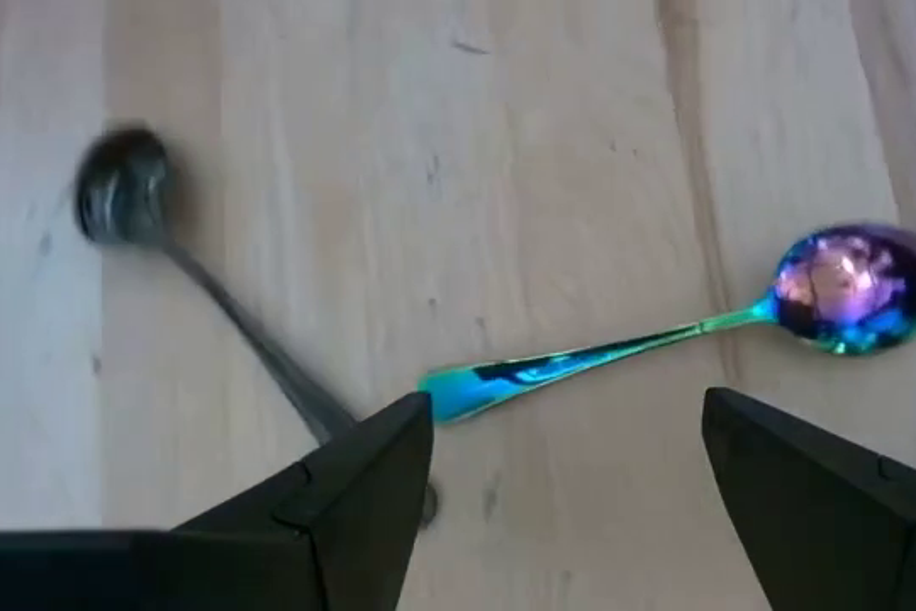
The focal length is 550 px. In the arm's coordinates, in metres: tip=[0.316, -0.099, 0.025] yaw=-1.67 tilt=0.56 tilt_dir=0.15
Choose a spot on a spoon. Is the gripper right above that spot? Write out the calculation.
Spoon: at (857, 294)
Going straight down, the gripper lands at: (573, 409)
Error right in the image ≈ 0.064 m
Error up in the image ≈ 0.024 m
Image right, in the arm's axes = (cos(yaw), sin(yaw)) = (cos(-1.67), sin(-1.67)) = (-0.099, -0.995)
Image up, in the arm's axes = (-sin(yaw), cos(yaw)) = (0.995, -0.099)
Move = error right * image right + error up * image up = 0.064 * (-0.099, -0.995) + 0.024 * (0.995, -0.099) = (0.018, -0.066) m
Goal = tip + move = (0.316, -0.099) + (0.018, -0.066) = (0.334, -0.165) m
Length of the move = sqrt(0.018^2 + (-0.066)^2) = 0.068 m
Lined up (within 0.02 m)? 0.068 >= 0.02, so no
